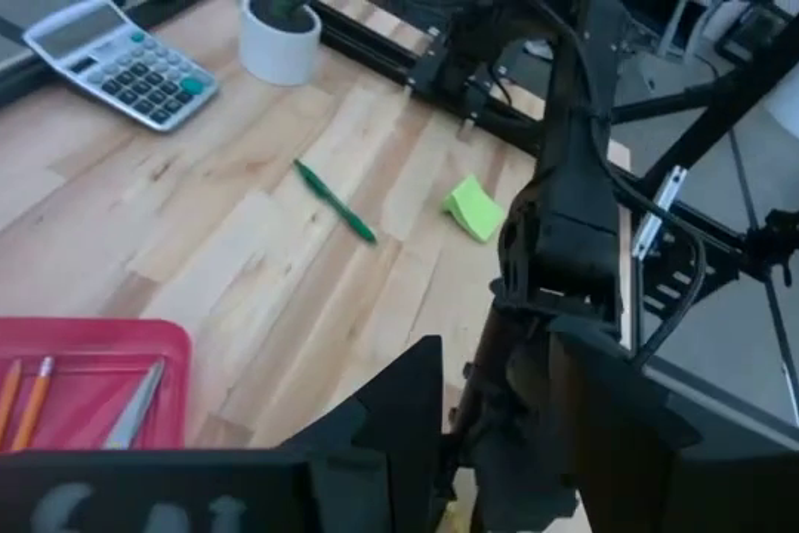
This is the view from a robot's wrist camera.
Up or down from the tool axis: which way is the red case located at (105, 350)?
down
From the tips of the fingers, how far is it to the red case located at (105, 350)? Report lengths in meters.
0.386 meters
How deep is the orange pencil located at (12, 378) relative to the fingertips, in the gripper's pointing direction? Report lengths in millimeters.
196 millimeters
